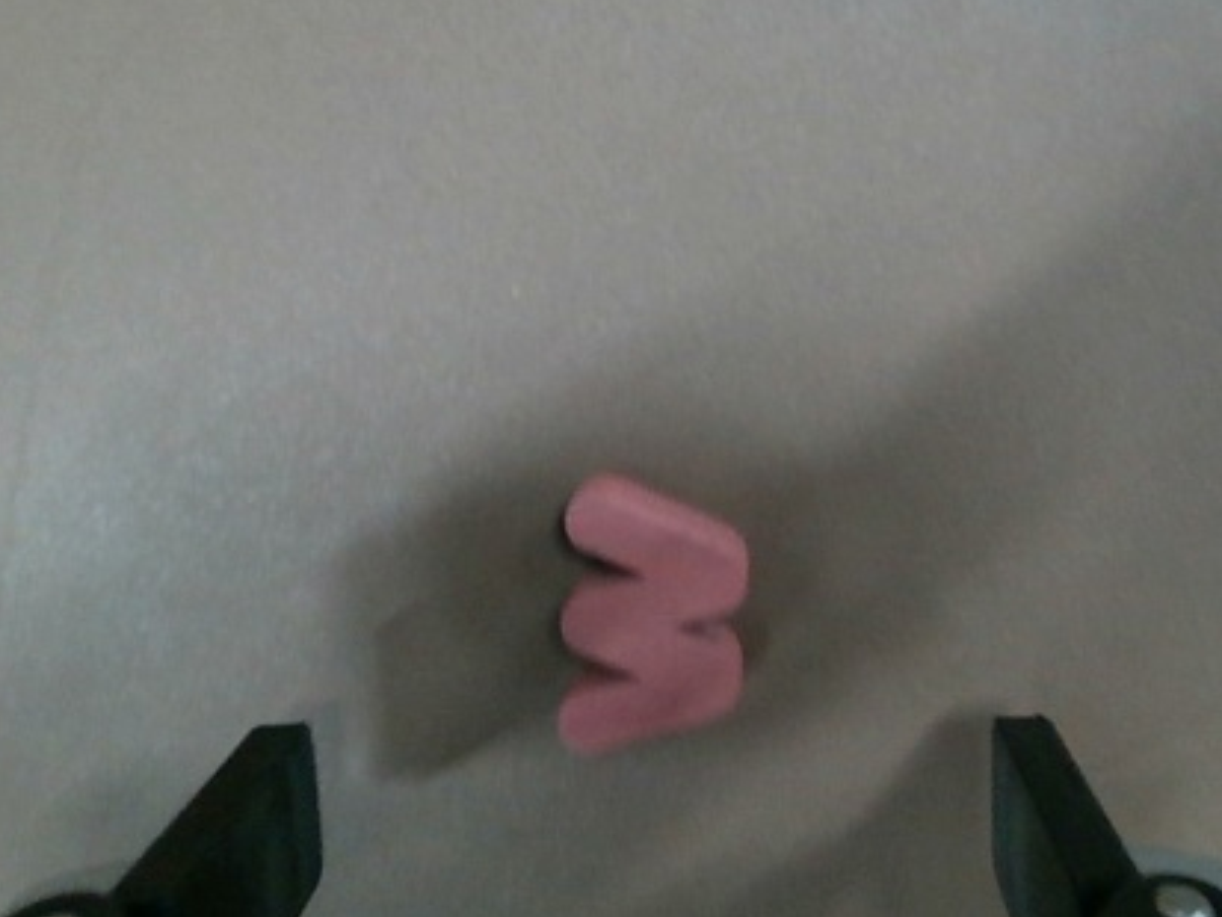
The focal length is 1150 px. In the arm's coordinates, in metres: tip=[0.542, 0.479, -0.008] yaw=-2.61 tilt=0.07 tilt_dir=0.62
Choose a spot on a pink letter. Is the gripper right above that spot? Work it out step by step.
Pink letter: at (655, 613)
Spot straight below the gripper: (656, 735)
Offset right in the image ≈ 0.002 m
Offset up in the image ≈ 0.022 m
Image right, in the arm's axes = (cos(yaw), sin(yaw)) = (cos(-2.61), sin(-2.61)) = (-0.862, -0.507)
Image up, in the arm's axes = (-sin(yaw), cos(yaw)) = (0.507, -0.862)
Move = offset right * image right + offset up * image up = 0.002 * (-0.862, -0.507) + 0.022 * (0.507, -0.862) = (0.009, -0.020) m
Target = tip + move = (0.542, 0.479) + (0.009, -0.020) = (0.551, 0.459) m
Length of the move = sqrt(0.009^2 + (-0.020)^2) = 0.022 m
Lined up (within 0.02 m)? 0.022 >= 0.02, so no
